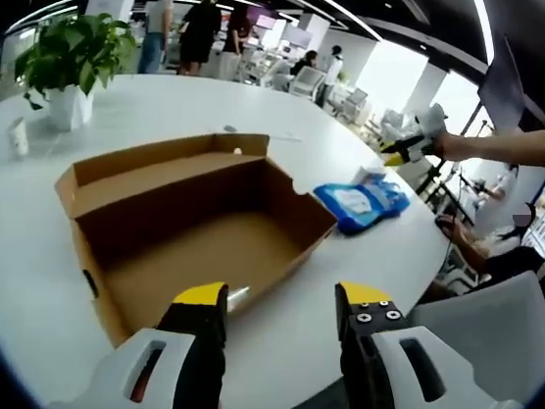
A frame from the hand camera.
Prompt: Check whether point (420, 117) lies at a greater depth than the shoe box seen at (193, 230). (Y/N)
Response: Y

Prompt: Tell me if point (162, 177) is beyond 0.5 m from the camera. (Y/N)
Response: N

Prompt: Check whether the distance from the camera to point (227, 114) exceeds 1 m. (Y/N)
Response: N

